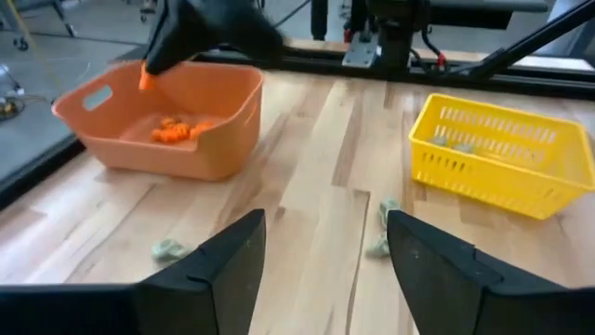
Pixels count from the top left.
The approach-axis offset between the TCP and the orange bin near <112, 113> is 285 mm.
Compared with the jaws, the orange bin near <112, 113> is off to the left.
